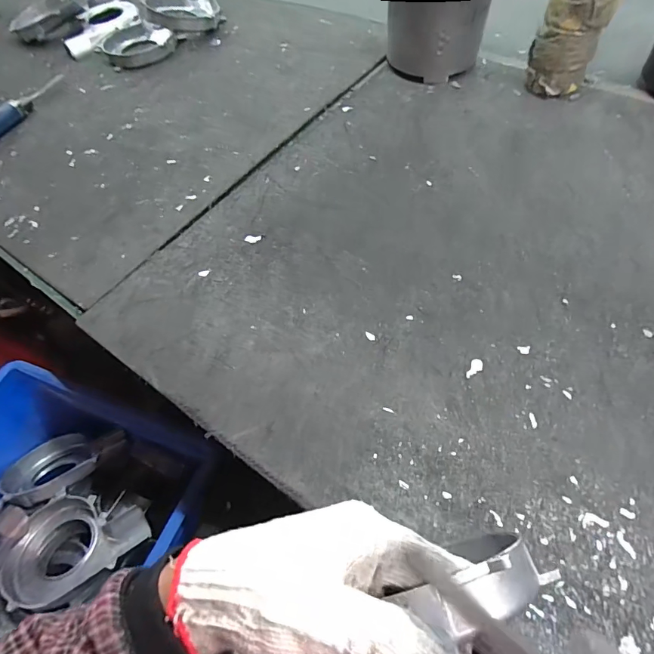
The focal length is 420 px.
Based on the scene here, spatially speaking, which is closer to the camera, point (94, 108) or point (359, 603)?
point (359, 603)

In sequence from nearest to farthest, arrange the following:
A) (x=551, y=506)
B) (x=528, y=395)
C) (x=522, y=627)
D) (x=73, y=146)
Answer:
(x=522, y=627)
(x=551, y=506)
(x=528, y=395)
(x=73, y=146)

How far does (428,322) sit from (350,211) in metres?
0.207

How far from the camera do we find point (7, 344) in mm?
1179

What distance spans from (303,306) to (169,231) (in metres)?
0.236

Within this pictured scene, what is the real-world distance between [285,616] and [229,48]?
1009mm

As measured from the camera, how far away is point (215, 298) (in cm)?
51.3

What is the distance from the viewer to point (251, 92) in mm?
778

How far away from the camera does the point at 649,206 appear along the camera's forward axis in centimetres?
54.7

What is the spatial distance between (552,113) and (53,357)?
143.9cm

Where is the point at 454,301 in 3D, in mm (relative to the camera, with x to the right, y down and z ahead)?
(148, -29, 491)

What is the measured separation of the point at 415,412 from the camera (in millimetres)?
419

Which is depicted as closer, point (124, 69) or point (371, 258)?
point (371, 258)

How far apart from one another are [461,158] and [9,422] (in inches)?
33.36

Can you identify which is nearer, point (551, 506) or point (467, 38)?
point (551, 506)

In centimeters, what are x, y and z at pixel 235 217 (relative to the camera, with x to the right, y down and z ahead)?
(-12.8, -15.3, 59.0)

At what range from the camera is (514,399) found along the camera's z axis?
0.421 meters

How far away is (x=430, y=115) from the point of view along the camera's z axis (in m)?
0.696

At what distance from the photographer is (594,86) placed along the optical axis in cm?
71.3

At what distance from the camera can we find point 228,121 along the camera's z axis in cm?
72.5

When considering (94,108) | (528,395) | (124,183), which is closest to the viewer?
(528,395)

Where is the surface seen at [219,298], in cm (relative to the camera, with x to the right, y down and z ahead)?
(-13.1, -3.4, 51.3)

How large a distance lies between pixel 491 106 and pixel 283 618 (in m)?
0.764
